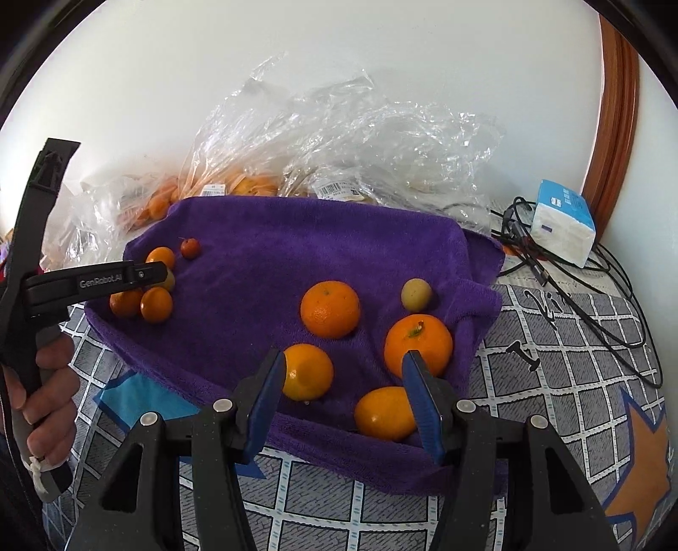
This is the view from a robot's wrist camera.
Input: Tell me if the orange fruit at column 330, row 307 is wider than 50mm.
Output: no
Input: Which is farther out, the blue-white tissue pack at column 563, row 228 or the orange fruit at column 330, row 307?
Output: The blue-white tissue pack is further away.
